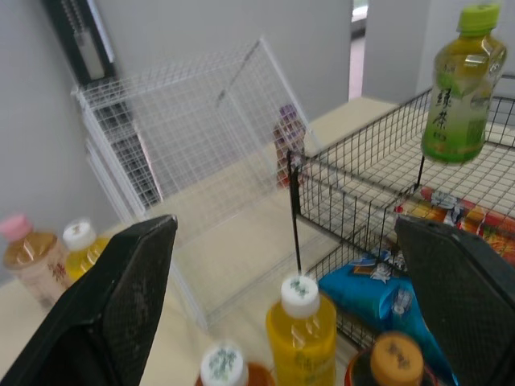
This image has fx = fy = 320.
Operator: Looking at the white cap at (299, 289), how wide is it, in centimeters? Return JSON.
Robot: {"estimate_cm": 2.8}
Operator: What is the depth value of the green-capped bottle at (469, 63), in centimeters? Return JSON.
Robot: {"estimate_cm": 28.6}
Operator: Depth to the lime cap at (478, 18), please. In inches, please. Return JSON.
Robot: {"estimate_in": 10.7}
